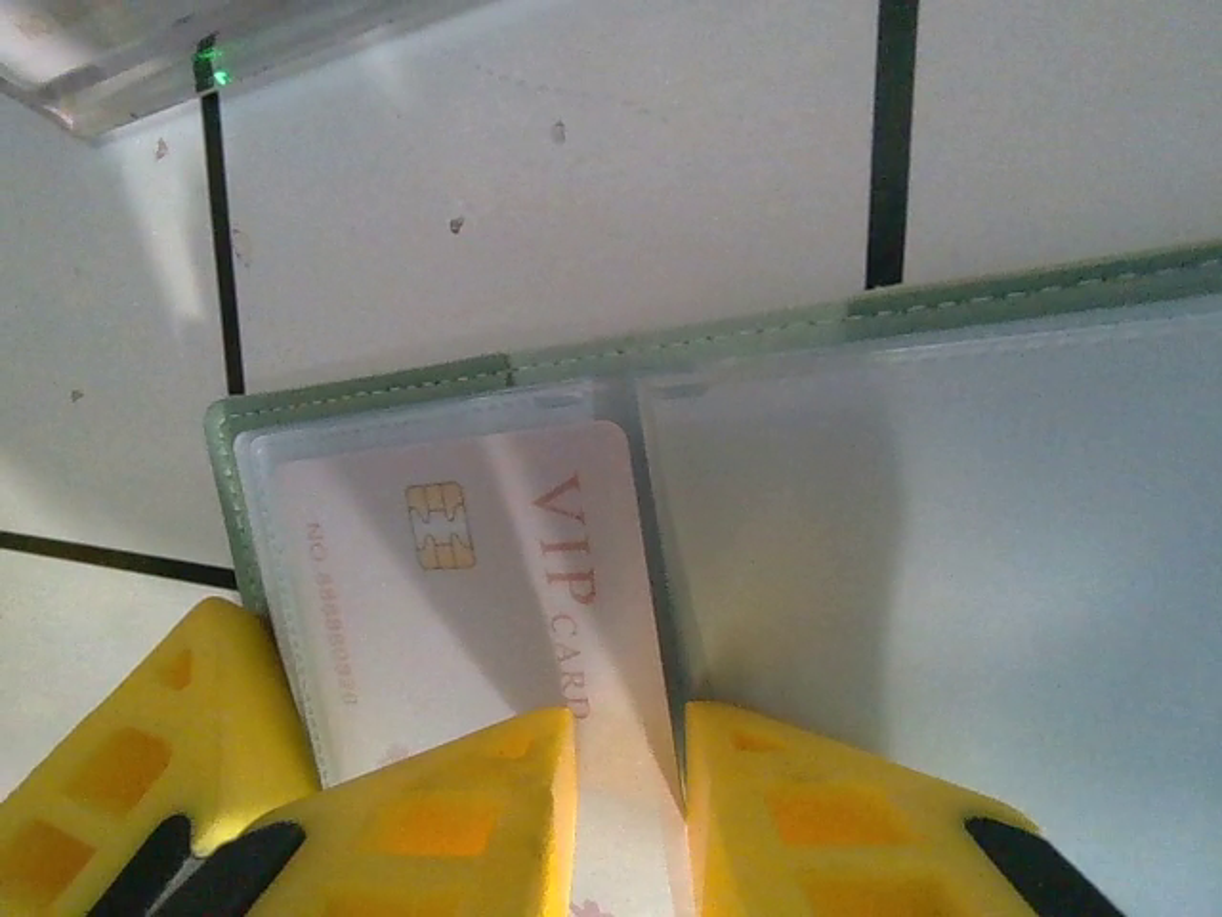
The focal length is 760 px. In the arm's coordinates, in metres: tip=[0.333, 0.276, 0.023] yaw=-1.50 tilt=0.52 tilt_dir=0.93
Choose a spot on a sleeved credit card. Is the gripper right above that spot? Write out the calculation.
Sleeved credit card: pixel (478, 574)
Spot straight below the gripper: (647, 720)
Gap right in the picture ≈ -0.023 m
Gap up in the picture ≈ 0.019 m
Picture right, in the arm's axes = (cos(yaw), sin(yaw)) = (cos(-1.50), sin(-1.50)) = (0.071, -0.997)
Picture up, in the arm's axes = (-sin(yaw), cos(yaw)) = (0.997, 0.071)
Move = gap right · picture right + gap up · picture up = -0.023 · (0.071, -0.997) + 0.019 · (0.997, 0.071) = (0.017, 0.024) m
Target = tip + move = (0.333, 0.276) + (0.017, 0.024) = (0.350, 0.300) m
Distance to move = √(0.017² + 0.024²) = 0.029 m
Lined up (within 0.02 m)? 0.029 ≥ 0.02, so no
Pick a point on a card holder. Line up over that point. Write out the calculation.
Card holder: pixel (955, 554)
Spot straight below the gripper: (647, 720)
Gap right in the picture ≈ 0.037 m
Gap up in the picture ≈ 0.025 m
Picture right, in the arm's axes = (cos(yaw), sin(yaw)) = (cos(-1.50), sin(-1.50)) = (0.071, -0.997)
Picture up, in the arm's axes = (-sin(yaw), cos(yaw)) = (0.997, 0.071)
Move = gap right · picture right + gap up · picture up = 0.037 · (0.071, -0.997) + 0.025 · (0.997, 0.071) = (0.028, -0.035) m
Target = tip + move = (0.333, 0.276) + (0.028, -0.035) = (0.361, 0.241) m
Distance to move = √(0.028² + (-0.035)²) = 0.045 m
Lined up to begin with (within 0.02 m)? 0.045 ≥ 0.02, so no
